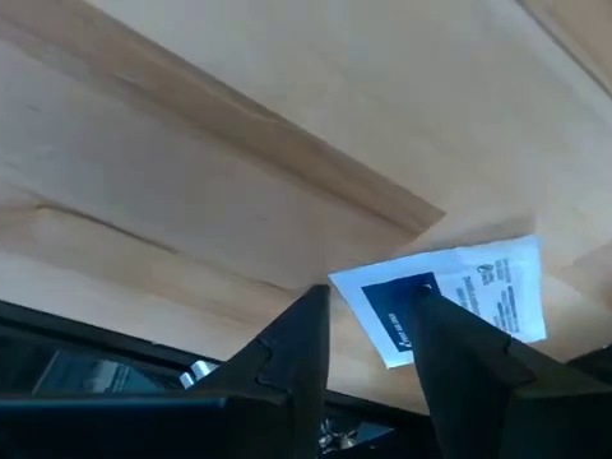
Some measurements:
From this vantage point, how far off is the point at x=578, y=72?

61 mm

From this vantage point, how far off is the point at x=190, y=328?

129 mm

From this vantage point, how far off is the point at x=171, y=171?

82 mm

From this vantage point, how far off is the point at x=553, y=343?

118 mm

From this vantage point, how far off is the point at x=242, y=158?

79 mm

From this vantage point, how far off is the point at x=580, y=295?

100 mm

